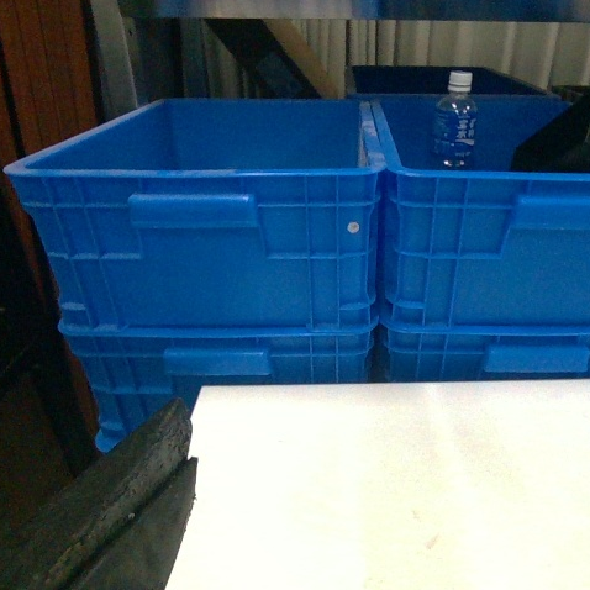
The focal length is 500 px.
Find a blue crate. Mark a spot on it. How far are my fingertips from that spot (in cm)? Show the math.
Where the fingertips would meet: pixel (400, 418), depth ≈ 10.0 cm
Blue crate: pixel (193, 212), depth ≈ 40.0 cm
Forward = object depth - fingertip depth = 40.0 - 10.0 = 30.0 cm
Right of the fingertips ≈ -14.0 cm
Down from the fingertips ≈ -9.7 cm
Straight-line distance = √(forward² + right² + down²) = √(30.0² + (-14.0)² + (-9.7)²) = 34.5 cm
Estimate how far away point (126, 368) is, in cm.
49.6
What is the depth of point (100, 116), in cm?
76.9
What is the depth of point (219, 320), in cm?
47.0
